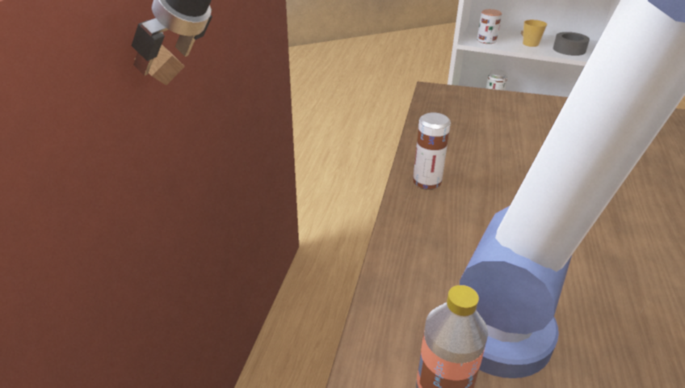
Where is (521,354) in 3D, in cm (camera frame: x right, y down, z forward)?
(21.3, 19.1, 60.8)

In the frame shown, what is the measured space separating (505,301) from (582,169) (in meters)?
0.178

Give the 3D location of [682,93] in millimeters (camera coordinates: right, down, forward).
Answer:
(272, -81, 410)

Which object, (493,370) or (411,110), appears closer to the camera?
(493,370)

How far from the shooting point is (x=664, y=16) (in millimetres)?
373

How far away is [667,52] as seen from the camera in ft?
1.255

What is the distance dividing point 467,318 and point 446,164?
532 mm

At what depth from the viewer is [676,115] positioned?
1.185 m

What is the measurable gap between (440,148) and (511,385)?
1.351 ft

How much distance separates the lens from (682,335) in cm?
67.6

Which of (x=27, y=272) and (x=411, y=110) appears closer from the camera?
(x=27, y=272)

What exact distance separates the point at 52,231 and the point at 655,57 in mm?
651

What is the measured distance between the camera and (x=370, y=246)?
813mm

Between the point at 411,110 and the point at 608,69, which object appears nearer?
the point at 608,69

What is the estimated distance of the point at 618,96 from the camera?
1.364 ft

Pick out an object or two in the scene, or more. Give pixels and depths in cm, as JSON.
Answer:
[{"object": "can", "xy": [430, 150], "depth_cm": 88.5}, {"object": "bottle", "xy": [452, 343], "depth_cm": 51.8}]

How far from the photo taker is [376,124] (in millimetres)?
2517

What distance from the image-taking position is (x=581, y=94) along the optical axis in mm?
445
